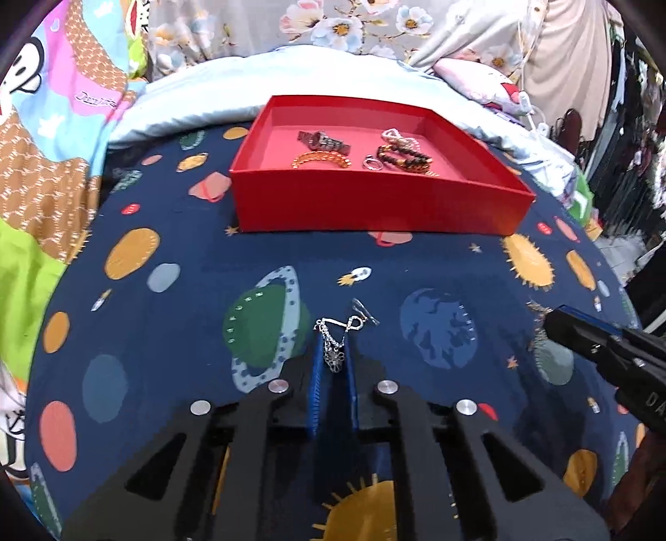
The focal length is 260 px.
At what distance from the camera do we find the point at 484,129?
15.23 inches

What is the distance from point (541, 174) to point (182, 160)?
0.720m

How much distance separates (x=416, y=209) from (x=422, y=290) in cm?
5.7

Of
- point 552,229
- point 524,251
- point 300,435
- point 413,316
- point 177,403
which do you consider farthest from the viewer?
point 552,229

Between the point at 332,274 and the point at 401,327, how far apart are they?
2.05 inches

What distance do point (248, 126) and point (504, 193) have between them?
1.083ft

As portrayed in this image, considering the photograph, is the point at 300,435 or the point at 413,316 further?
the point at 413,316

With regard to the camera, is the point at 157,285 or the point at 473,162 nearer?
the point at 157,285

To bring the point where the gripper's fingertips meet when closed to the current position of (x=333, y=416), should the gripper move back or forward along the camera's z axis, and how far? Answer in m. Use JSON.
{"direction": "back", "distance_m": 0.026}

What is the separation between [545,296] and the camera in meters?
0.162

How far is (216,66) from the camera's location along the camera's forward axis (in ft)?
2.049

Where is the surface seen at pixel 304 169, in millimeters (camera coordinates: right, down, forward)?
(-16, -58, 139)

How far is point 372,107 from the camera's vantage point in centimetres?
31.1

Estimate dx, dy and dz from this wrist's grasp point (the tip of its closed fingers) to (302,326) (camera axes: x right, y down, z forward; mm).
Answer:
(-16, -5, 2)

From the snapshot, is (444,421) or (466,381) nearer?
(444,421)

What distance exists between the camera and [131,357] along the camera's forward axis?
0.105 meters

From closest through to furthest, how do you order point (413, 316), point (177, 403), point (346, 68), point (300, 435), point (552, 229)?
1. point (300, 435)
2. point (177, 403)
3. point (413, 316)
4. point (552, 229)
5. point (346, 68)

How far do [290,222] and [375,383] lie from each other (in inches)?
4.75

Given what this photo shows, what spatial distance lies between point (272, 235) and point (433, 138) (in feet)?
0.972

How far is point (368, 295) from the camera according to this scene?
14.9cm

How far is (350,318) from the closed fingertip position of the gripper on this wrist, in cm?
1.6

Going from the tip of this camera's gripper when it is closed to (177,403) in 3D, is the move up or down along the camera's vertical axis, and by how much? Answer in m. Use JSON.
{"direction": "down", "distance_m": 0.030}

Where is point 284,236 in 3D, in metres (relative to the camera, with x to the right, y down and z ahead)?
(-0.034, -0.023, 0.173)

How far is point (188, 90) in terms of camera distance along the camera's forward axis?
373 mm

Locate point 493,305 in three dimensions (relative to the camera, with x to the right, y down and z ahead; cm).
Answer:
(11.2, 2.4, 15.2)

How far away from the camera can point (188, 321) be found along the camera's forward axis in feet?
0.414

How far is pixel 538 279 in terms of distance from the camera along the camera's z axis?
173 mm
